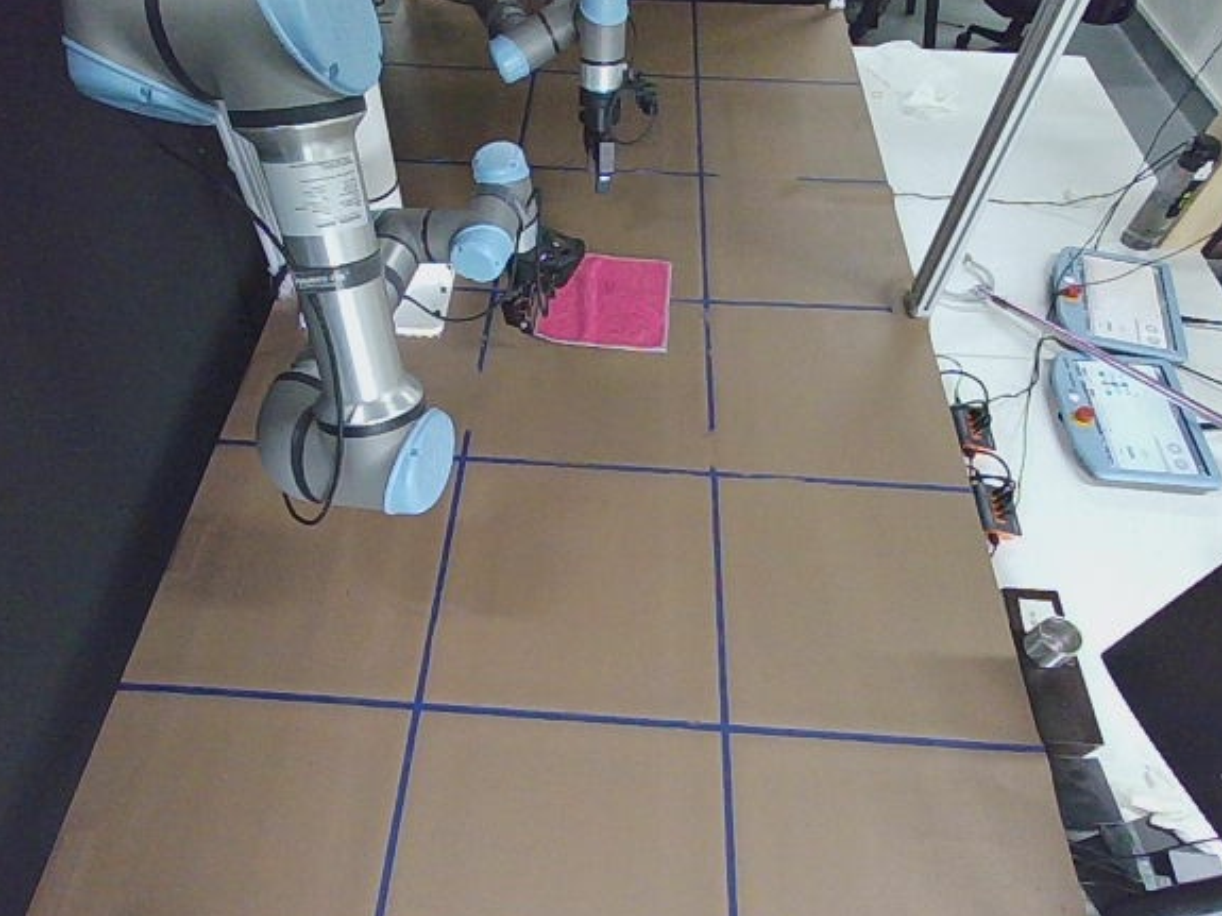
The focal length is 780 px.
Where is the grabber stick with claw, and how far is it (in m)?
(989, 294), 1.628 m
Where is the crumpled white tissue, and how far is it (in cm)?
(931, 103), 203.2 cm
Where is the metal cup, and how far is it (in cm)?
(1050, 642), 108.6 cm
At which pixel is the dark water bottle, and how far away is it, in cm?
(1199, 156), 155.9 cm
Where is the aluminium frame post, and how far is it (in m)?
(987, 173), 1.193 m
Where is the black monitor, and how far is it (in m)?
(1186, 664), 0.878 m
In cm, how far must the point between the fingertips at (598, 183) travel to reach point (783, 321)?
43.4
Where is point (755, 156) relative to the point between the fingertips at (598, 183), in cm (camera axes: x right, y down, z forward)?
36.0, -16.2, 26.1
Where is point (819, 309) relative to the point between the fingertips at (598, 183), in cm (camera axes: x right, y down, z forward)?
40.9, 24.3, -2.6
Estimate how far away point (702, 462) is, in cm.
125.5
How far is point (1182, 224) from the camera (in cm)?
166.1
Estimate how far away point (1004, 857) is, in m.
0.919
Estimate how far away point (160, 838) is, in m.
0.933
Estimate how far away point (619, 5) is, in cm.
125.1
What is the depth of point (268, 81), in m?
0.616
